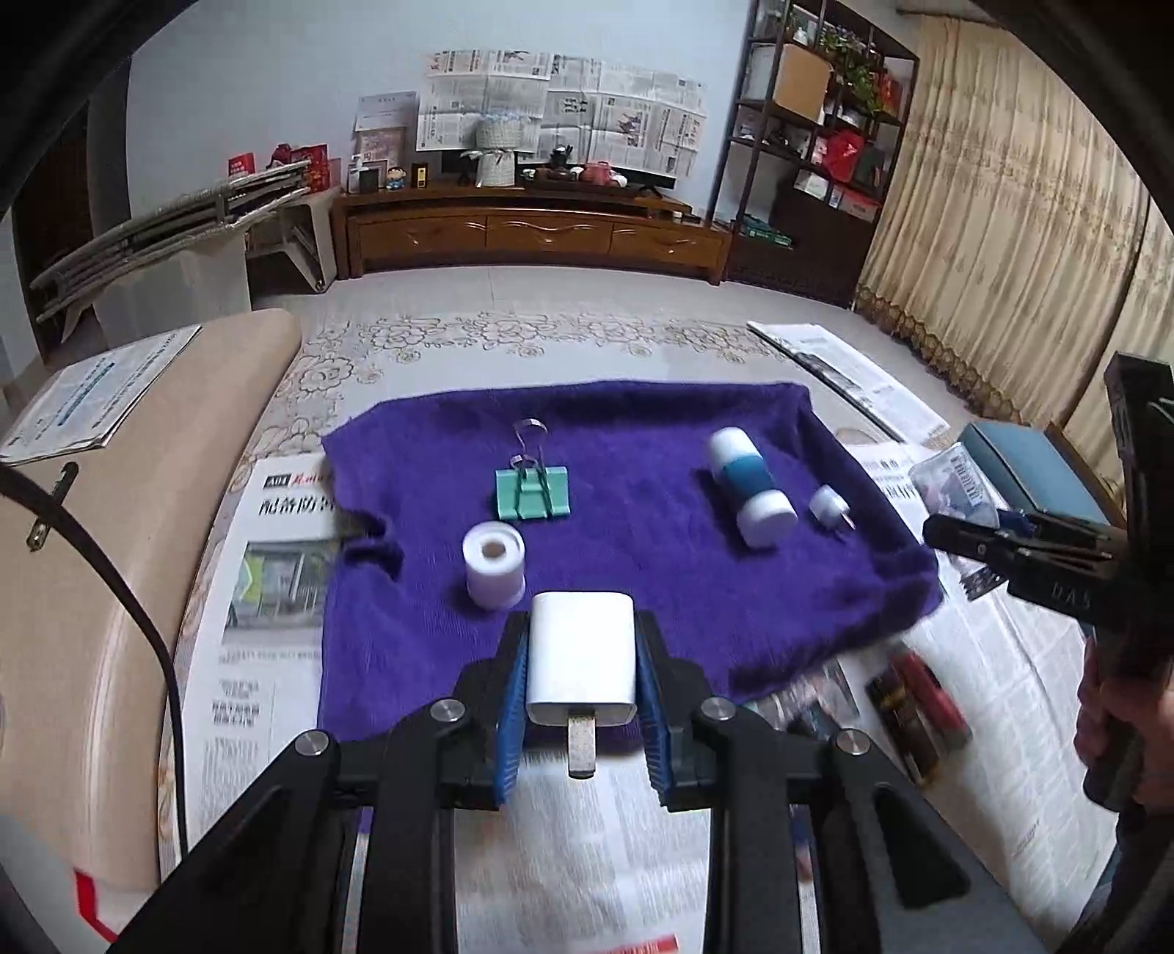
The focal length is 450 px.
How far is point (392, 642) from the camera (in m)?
0.171
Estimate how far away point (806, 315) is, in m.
1.993
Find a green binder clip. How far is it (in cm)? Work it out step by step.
Position in the image: (532, 492)
Edges: (495, 471), (564, 466)
Span in pixels = √((564 − 495)² + (471 − 466)²) = 69 px
Physical span ≈ 3.9 cm
Depth = focal length × physical span ÷ span in pixels = 450 × 3.9 ÷ 69 = 25.4 cm
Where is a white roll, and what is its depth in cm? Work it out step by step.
Position in the image: (495, 551)
Edges: (492, 522), (494, 609)
Span in pixels = √((494 − 492)² + (609 − 522)²) = 87 px
Physical span ≈ 4.2 cm
Depth = focal length × physical span ÷ span in pixels = 450 × 4.2 ÷ 87 = 21.7 cm
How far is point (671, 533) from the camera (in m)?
0.263
